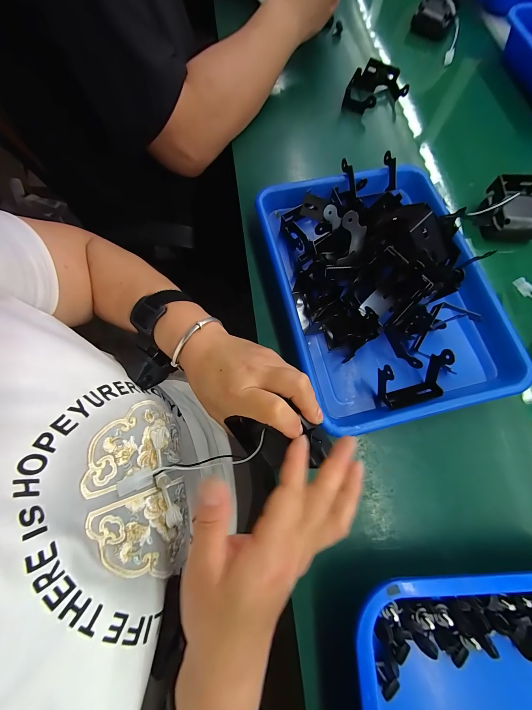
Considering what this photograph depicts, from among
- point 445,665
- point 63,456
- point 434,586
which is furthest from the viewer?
point 445,665

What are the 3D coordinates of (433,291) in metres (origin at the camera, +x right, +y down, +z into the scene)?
(0.178, -0.068, 0.276)

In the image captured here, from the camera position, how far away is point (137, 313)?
0.253 metres

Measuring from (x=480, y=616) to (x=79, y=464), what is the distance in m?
0.355

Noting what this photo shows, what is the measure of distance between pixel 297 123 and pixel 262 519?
567 millimetres

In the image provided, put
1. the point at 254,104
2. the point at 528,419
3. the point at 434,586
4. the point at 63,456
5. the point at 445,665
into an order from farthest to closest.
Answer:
1. the point at 254,104
2. the point at 528,419
3. the point at 445,665
4. the point at 434,586
5. the point at 63,456

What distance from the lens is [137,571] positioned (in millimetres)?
174

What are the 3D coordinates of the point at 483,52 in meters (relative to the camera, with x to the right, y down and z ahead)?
(0.448, -0.623, 0.536)

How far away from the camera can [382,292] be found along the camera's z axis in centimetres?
29.2

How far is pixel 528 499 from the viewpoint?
271 millimetres

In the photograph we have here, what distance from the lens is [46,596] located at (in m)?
0.148

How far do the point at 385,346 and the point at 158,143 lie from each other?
402 mm

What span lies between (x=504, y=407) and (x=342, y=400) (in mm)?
192

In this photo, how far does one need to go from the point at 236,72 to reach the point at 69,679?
0.589 m

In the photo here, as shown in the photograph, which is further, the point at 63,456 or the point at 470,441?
the point at 470,441

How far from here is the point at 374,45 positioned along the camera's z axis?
492mm

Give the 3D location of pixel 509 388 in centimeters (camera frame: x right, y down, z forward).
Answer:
(25.6, 3.6, 27.4)

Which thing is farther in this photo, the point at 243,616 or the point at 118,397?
the point at 118,397

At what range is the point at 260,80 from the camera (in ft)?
1.238

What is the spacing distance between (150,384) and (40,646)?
0.174m

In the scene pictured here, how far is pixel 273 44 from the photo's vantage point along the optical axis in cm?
36.9

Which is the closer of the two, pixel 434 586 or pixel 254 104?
pixel 434 586

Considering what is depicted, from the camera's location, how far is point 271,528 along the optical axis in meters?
0.154
